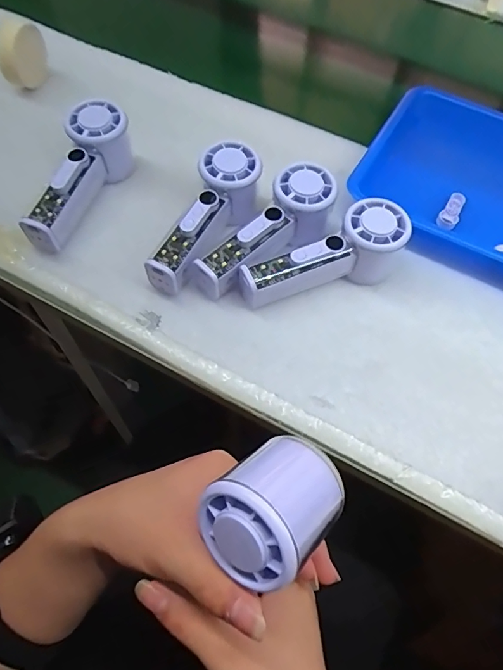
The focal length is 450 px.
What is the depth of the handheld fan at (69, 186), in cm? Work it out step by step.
Edge pixels: (116, 105), (48, 253)
True span ≈ 15.5 cm
Span in pixels = sqrt((116 - 48)^2 + (253 - 105)^2) = 163 px
Distance from the camera = focal length * true span / span in pixels = 450 * 15.5 / 163 = 42.8 cm
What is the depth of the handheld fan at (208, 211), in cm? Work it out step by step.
Edge pixels: (246, 145), (166, 295)
True span ≈ 15.5 cm
Span in pixels = sqrt((246 - 166)^2 + (295 - 145)^2) = 170 px
Distance from the camera = focal length * true span / span in pixels = 450 * 15.5 / 170 = 41.0 cm
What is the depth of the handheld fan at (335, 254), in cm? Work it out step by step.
Edge pixels: (250, 307), (409, 217)
True span ≈ 16.2 cm
Span in pixels = sqrt((409 - 250)^2 + (307 - 217)^2) = 183 px
Distance from the camera = focal length * true span / span in pixels = 450 * 16.2 / 183 = 39.8 cm
